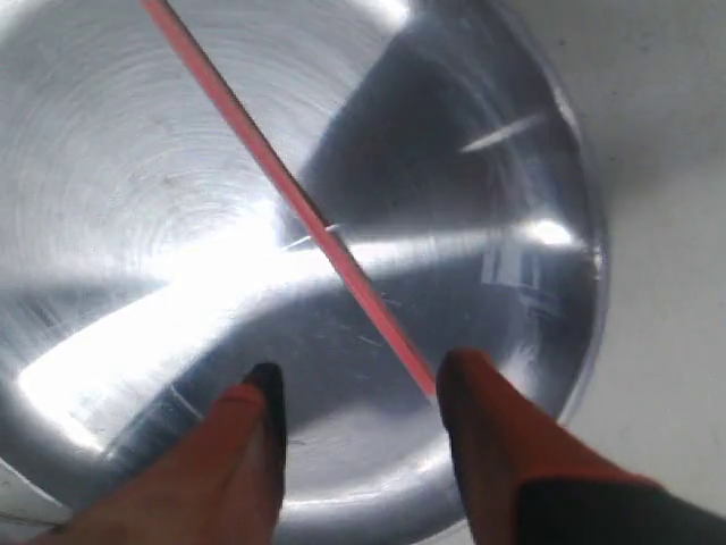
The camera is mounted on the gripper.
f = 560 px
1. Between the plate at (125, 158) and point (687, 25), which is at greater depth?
The plate at (125, 158).
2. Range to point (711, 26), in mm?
161 mm.
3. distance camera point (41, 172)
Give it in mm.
201 mm.
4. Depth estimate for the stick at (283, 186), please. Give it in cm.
19 cm.
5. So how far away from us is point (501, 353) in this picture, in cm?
20 cm.
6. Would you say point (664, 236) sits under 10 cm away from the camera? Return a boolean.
False
